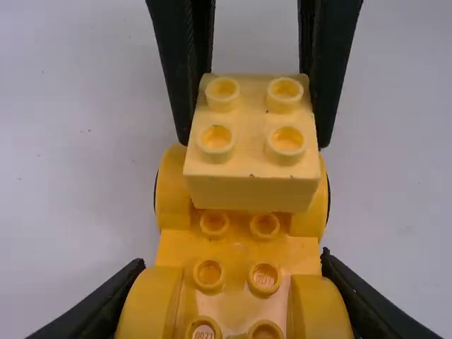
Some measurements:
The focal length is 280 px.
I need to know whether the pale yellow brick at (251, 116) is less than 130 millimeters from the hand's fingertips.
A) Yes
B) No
A

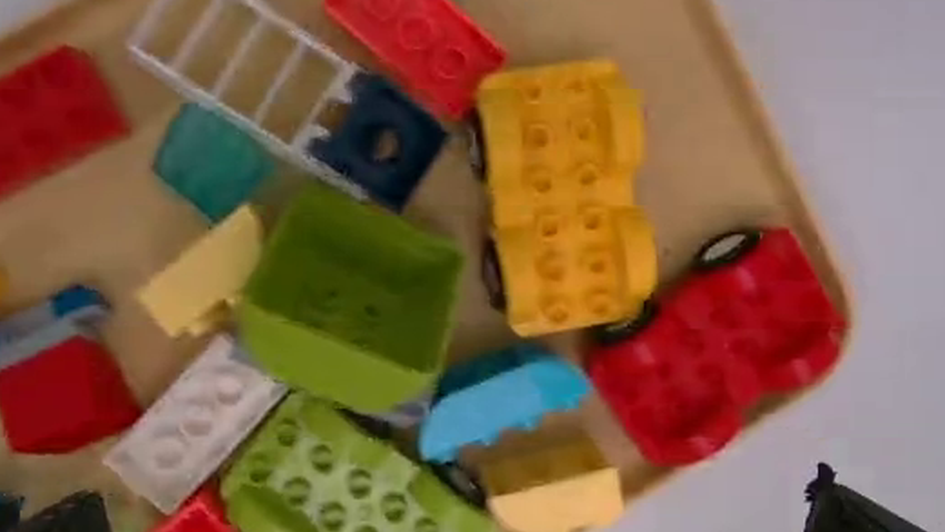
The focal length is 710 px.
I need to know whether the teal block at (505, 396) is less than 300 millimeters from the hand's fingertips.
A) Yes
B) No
A

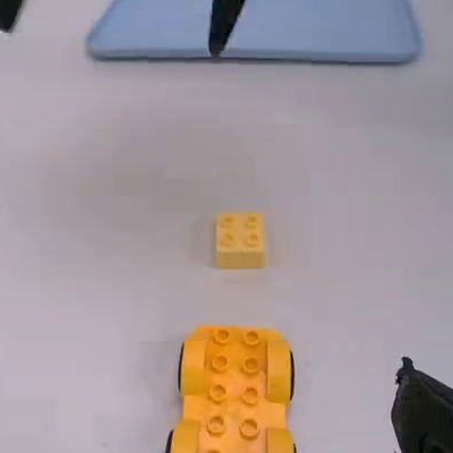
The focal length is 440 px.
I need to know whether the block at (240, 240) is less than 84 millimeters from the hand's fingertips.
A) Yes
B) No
B

